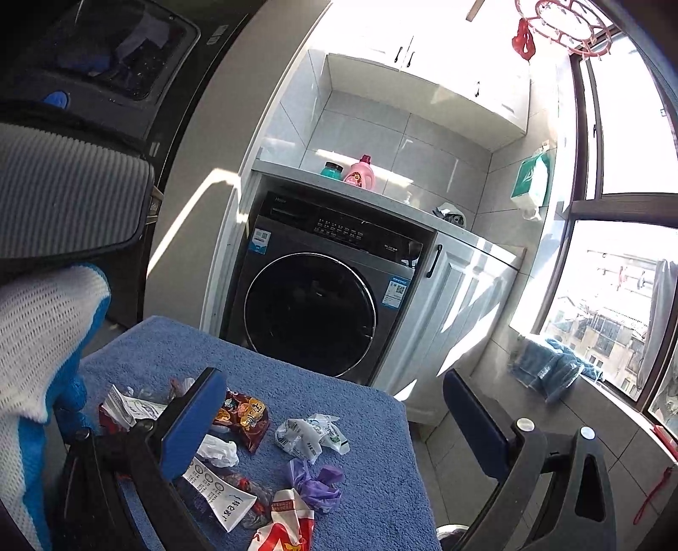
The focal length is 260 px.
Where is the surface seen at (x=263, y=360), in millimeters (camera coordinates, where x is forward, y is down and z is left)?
(521, 137, 149)

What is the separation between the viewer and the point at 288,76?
0.703 metres

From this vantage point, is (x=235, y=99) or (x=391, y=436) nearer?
(x=391, y=436)

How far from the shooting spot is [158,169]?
81.9cm

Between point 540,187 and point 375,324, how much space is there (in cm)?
87.7

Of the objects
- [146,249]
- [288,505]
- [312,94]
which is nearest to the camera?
[288,505]

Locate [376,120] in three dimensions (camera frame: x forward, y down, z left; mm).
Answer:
(1325, -1068, -254)

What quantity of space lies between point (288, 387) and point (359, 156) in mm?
1374

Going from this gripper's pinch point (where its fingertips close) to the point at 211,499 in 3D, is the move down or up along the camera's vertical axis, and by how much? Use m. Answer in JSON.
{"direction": "down", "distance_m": 0.162}

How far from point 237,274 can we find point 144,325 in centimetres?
52.2

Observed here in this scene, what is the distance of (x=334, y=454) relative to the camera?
0.340 metres

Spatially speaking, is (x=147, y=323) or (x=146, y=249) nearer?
(x=147, y=323)

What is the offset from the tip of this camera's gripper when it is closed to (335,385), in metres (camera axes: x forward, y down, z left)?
(0.398, 0.153, -0.001)

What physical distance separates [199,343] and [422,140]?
1578 millimetres

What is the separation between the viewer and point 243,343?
3.185ft

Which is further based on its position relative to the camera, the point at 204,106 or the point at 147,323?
the point at 204,106

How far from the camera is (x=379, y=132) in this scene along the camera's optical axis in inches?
52.83

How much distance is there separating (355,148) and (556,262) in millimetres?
1230

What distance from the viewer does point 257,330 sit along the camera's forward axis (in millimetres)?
945

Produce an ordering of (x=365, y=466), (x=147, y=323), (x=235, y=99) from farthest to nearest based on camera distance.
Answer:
(x=235, y=99), (x=147, y=323), (x=365, y=466)

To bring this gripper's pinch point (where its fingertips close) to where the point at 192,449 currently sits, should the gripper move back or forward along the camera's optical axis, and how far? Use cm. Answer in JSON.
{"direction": "back", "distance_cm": 5.9}

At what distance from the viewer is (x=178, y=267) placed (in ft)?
2.806

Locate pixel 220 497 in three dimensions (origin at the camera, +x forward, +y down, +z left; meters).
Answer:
(0.185, 0.203, 0.115)

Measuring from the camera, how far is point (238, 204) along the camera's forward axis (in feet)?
2.796

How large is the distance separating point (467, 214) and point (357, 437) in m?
1.482

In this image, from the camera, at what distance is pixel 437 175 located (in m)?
1.377

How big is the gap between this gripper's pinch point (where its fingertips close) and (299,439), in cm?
25.6
